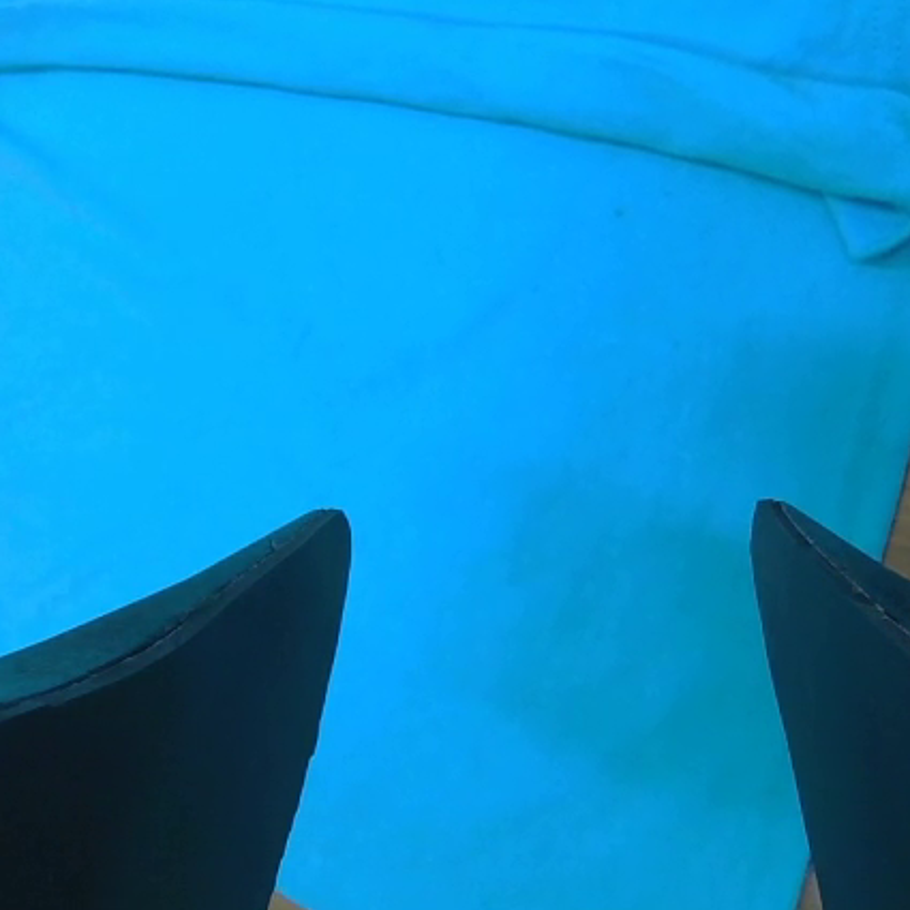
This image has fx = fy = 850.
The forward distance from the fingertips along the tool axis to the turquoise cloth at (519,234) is 12.5cm.
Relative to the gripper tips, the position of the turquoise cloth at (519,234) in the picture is higher.
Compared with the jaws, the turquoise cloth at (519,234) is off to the left.
